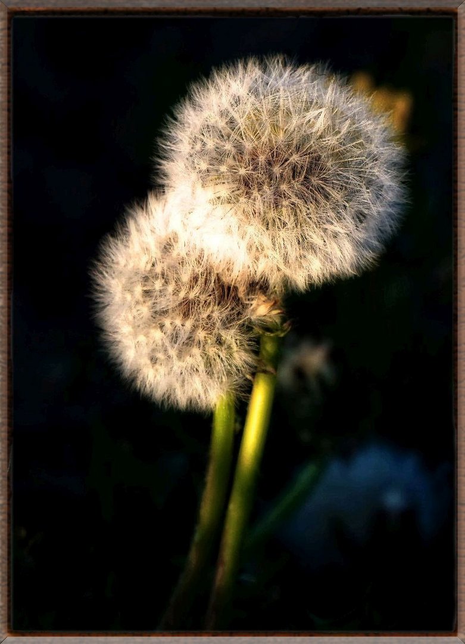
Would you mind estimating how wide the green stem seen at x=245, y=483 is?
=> 0.4 cm
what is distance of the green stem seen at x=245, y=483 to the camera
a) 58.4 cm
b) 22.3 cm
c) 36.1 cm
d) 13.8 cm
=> d
